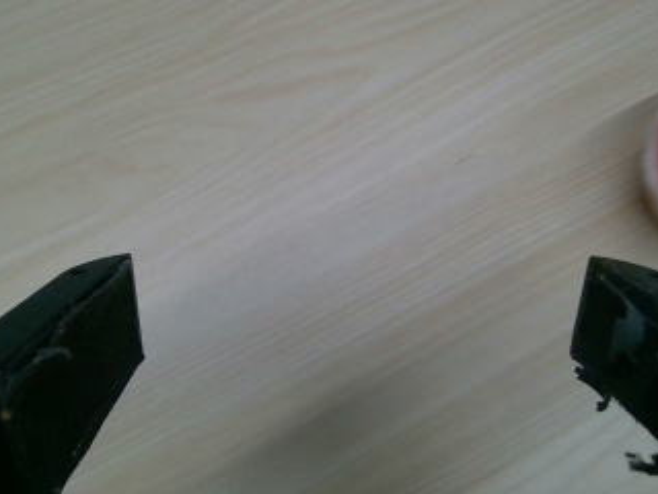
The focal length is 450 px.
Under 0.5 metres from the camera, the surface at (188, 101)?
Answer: Yes
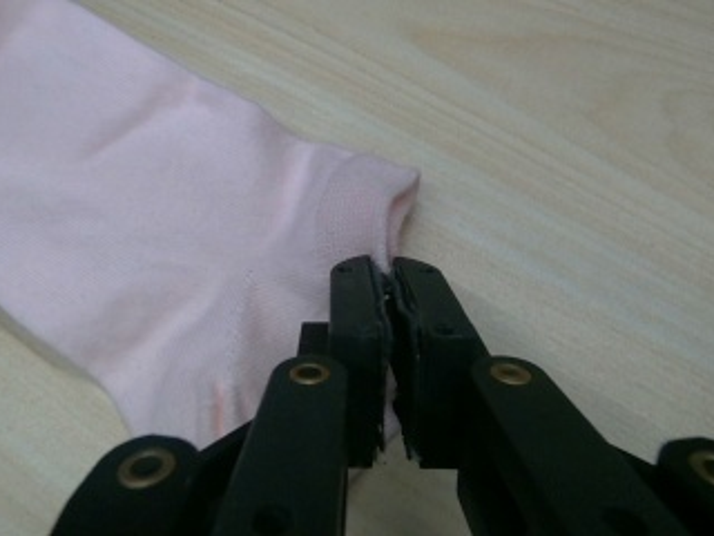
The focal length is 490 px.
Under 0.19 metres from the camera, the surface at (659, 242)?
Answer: Yes
